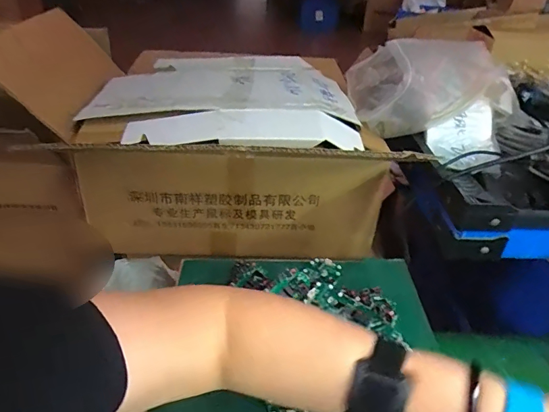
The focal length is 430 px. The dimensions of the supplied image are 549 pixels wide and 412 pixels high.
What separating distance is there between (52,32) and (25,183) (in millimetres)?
261

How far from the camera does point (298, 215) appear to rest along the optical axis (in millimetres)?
718

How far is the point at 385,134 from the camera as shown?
2.294 ft

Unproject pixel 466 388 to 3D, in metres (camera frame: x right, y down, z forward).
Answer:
(0.120, 0.115, 0.276)

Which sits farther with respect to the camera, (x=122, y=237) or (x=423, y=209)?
(x=122, y=237)

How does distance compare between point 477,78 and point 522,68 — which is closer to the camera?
point 477,78

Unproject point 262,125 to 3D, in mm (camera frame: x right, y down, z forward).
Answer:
(-18, -116, 621)

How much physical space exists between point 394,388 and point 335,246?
1.517 feet

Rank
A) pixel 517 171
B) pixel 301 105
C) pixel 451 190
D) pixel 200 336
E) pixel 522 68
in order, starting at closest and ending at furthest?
pixel 200 336
pixel 451 190
pixel 301 105
pixel 517 171
pixel 522 68

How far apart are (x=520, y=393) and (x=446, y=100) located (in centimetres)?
47.4

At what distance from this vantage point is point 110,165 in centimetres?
61.9

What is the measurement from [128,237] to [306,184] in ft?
1.01

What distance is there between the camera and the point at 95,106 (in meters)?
0.64

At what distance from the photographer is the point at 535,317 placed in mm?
702

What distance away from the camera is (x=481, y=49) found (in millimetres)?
757

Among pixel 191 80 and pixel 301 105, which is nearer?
pixel 301 105

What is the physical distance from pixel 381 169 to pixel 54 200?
557 millimetres

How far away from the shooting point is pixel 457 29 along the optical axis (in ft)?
4.68

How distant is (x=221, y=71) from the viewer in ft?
2.59

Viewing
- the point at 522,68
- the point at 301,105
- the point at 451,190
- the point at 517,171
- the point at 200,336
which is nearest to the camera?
the point at 200,336

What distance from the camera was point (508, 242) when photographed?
1.856 feet

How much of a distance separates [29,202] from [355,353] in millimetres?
660

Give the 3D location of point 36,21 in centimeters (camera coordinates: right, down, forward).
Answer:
(-38.3, -29.8, 67.6)
